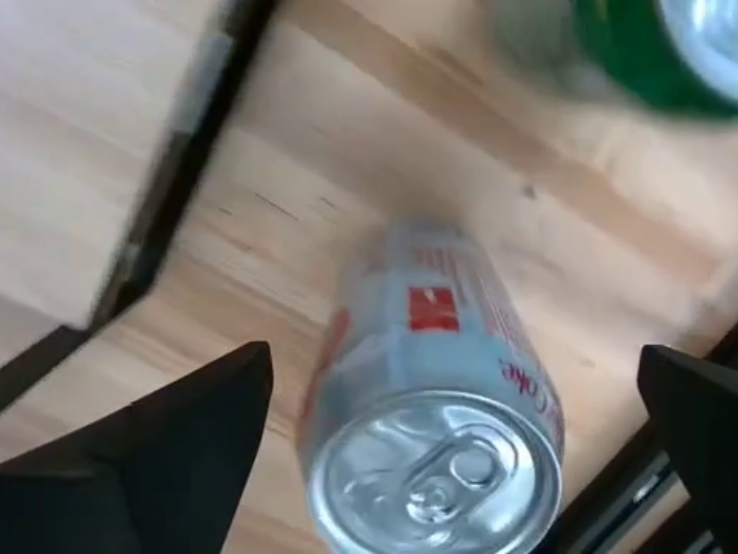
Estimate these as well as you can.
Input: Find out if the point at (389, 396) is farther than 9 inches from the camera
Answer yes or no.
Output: No
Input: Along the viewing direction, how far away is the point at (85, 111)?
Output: 6.2 inches
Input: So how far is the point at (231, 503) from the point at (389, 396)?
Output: 1.3 inches
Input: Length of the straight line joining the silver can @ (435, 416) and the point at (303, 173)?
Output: 5.2 inches
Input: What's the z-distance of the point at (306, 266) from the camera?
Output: 8.6 inches
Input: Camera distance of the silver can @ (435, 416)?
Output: 3.9 inches
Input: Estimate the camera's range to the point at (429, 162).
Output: 7.8 inches
